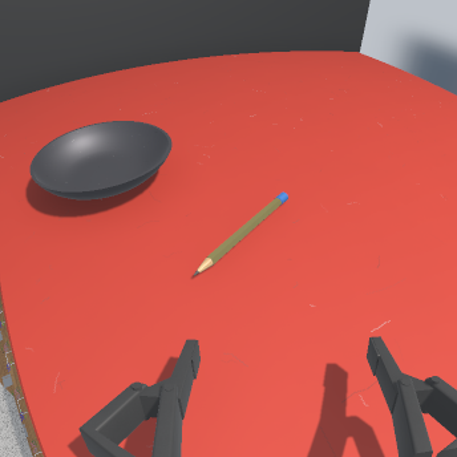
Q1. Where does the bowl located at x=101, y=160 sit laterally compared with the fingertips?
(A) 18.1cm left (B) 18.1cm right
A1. A

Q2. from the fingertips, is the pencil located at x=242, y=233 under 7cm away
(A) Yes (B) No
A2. B

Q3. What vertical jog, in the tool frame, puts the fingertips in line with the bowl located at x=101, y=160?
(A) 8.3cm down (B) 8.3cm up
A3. B

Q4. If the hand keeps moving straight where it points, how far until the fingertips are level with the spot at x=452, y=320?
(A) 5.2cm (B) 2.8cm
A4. A

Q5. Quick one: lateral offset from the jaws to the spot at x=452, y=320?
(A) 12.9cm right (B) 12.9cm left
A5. A

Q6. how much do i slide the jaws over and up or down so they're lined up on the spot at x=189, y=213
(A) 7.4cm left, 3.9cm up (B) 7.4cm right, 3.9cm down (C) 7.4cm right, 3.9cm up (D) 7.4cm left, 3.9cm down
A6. A

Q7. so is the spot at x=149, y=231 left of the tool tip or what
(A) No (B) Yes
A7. B

